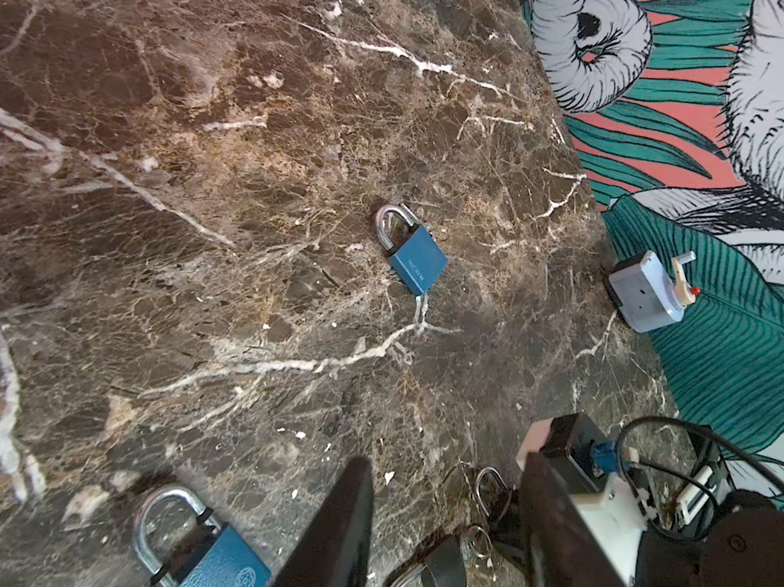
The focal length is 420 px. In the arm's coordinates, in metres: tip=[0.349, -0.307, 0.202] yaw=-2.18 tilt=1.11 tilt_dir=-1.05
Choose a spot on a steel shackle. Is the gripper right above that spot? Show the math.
Steel shackle: pixel (171, 492)
Where the gripper would land: (200, 473)
Error right in the picture ~ -0.013 m
Error up in the picture ~ -0.007 m
Picture right, in the arm's axes = (cos(yaw), sin(yaw)) = (cos(-2.18), sin(-2.18)) = (-0.572, -0.820)
Picture up, in the arm's axes = (-sin(yaw), cos(yaw)) = (0.820, -0.572)
Move = error right * picture right + error up * picture up = -0.013 * (-0.572, -0.820) + (-0.007) * (0.820, -0.572) = (0.002, 0.015) m
Goal = tip + move = (0.349, -0.307) + (0.002, 0.015) = (0.351, -0.292) m
Distance to move = sqrt(0.002**2 + 0.015**2) = 0.015 m
Lined up (within 0.02 m)? 0.015 < 0.02, so yes
